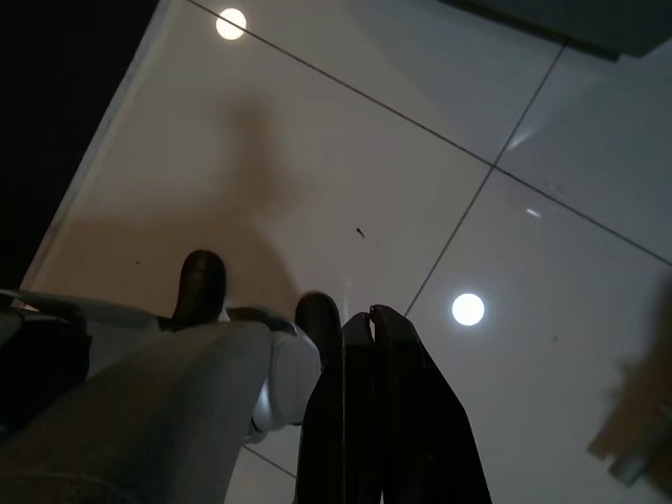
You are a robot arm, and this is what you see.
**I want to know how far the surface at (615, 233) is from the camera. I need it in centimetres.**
58.6 centimetres

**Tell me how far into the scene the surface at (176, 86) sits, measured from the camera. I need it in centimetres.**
64.0 centimetres

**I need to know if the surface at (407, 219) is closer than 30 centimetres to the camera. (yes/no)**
no

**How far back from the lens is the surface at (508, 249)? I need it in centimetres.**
59.6 centimetres

